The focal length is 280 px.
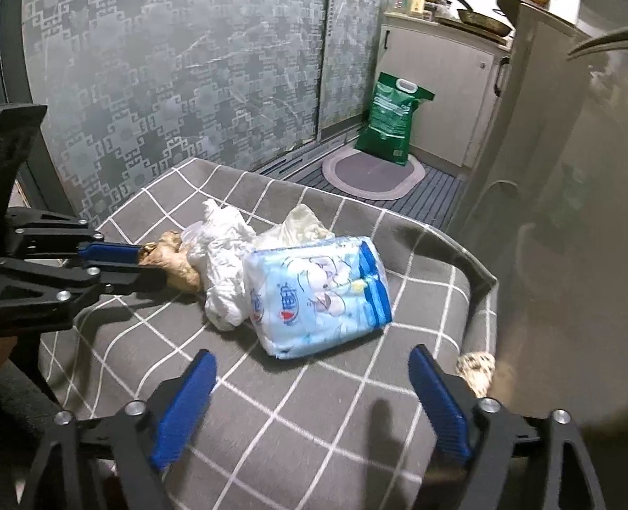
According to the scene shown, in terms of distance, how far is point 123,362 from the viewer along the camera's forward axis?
120 mm

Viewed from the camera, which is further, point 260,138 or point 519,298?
point 260,138

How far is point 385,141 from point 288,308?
125.7 cm

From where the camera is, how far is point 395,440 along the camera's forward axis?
0.107 meters

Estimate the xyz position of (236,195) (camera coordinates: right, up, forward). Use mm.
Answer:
(-67, 52, 234)

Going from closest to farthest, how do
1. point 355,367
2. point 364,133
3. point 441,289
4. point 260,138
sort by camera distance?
point 355,367 < point 441,289 < point 260,138 < point 364,133

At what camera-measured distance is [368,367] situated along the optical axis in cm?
14.2

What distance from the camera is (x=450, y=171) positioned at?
1259mm

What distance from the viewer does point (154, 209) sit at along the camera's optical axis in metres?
0.210

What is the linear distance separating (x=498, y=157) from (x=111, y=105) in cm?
70.7

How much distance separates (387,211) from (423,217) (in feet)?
2.883

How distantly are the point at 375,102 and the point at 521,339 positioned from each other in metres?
1.304

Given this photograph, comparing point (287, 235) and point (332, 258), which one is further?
point (287, 235)

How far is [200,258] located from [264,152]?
2.607ft

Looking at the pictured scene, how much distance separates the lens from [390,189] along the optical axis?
3.609ft

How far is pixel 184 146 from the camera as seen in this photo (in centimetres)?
60.6

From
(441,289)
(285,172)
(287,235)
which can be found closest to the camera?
(441,289)

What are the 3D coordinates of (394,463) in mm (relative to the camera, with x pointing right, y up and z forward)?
(37, -94, 98)

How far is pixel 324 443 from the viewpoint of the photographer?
0.359 ft

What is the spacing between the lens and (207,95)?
57.5 cm

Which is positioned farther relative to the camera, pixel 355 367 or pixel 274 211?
pixel 274 211

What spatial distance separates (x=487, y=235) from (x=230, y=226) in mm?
444

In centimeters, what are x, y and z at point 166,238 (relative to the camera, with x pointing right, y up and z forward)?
(-9.7, 1.2, 16.8)
